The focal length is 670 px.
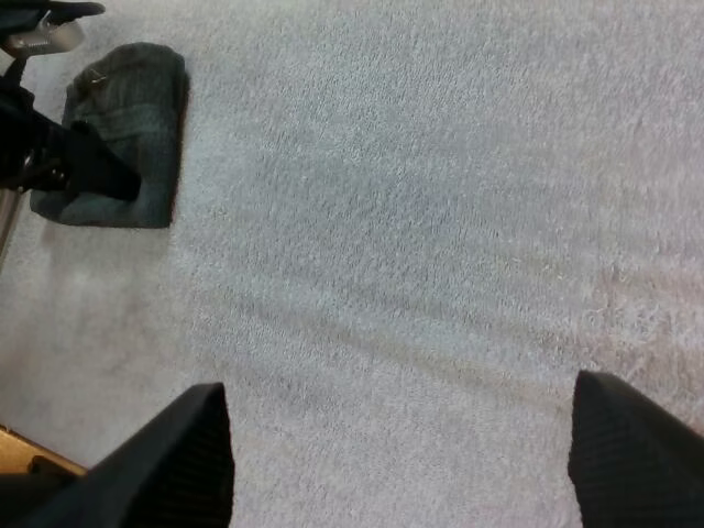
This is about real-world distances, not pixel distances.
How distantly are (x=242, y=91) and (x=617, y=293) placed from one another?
0.328 metres

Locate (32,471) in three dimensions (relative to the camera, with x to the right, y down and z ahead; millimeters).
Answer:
(-254, 153, 525)

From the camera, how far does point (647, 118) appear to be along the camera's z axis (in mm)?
365

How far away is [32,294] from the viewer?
599 mm

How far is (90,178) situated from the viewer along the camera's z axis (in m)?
0.494

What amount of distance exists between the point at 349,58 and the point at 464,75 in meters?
0.096

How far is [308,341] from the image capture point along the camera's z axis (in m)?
0.439

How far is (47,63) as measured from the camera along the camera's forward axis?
2.251ft

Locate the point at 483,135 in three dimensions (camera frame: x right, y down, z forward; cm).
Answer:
(7.6, -8.5, 41.2)

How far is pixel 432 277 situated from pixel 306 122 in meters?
0.164

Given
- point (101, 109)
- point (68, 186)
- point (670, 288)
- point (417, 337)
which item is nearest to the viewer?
point (670, 288)

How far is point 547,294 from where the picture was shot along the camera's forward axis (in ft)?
1.205

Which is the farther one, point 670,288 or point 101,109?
point 101,109

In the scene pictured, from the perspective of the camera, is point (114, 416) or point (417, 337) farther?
point (114, 416)

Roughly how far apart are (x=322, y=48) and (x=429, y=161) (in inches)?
5.50

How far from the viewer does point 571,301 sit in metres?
0.360

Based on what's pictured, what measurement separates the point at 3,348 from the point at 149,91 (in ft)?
0.863

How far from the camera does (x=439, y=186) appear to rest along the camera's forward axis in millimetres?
419

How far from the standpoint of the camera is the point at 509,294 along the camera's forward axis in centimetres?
37.8

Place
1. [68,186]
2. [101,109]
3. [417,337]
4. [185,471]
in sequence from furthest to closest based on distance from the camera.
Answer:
[101,109], [68,186], [417,337], [185,471]

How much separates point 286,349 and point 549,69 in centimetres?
24.0

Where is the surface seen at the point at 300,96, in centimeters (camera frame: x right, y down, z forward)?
(-4.4, -13.2, 49.9)

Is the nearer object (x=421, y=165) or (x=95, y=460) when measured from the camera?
(x=421, y=165)
